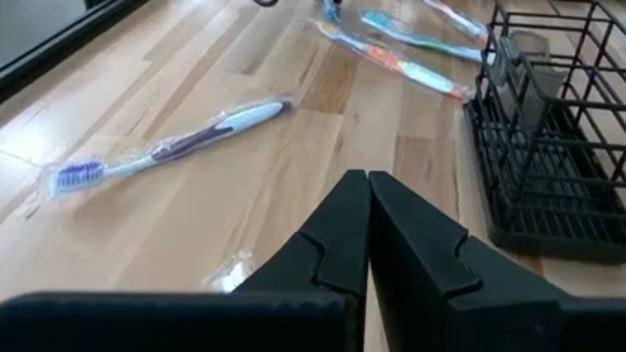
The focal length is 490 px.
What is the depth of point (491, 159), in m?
0.331
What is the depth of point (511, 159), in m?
0.291
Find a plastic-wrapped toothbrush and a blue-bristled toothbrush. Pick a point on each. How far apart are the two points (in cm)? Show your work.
Plastic-wrapped toothbrush: at (473, 29), depth ~ 54.0 cm
Blue-bristled toothbrush: at (77, 177), depth ~ 30.3 cm
Gap across the image ~ 35.0 cm
Depth gap = 54.0 - 30.3 = 23.7 cm
Distance = sqrt(gap across the image**2 + depth gap**2) = sqrt(35.0**2 + 23.7**2) = 42.3 cm
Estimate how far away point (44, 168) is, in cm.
33.4
